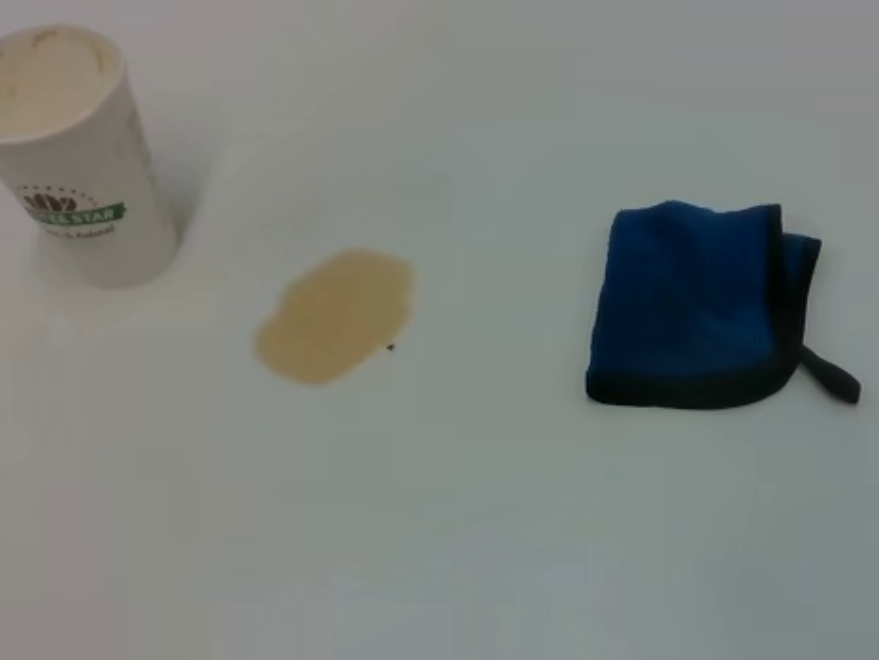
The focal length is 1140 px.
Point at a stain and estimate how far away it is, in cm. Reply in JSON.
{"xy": [344, 310], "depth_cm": 62.3}
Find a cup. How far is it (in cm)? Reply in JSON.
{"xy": [55, 127], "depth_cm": 55.9}
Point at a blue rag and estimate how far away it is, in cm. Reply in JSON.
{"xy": [706, 287], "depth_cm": 59.6}
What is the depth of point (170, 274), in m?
0.646
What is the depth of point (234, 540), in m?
0.549
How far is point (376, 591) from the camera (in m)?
0.529
